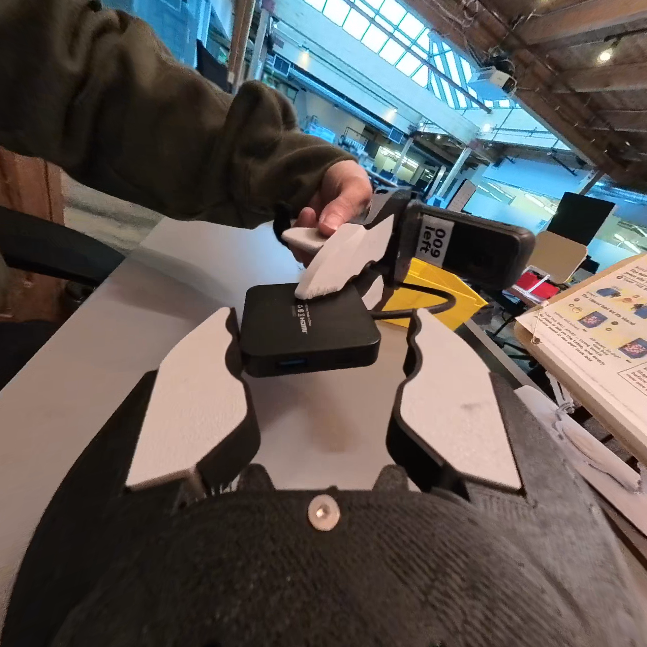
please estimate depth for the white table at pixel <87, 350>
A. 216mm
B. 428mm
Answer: A. 216mm
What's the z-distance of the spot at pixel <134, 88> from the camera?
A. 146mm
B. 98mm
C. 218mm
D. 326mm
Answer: C. 218mm
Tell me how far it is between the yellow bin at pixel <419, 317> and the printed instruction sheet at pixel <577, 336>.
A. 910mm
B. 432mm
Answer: B. 432mm
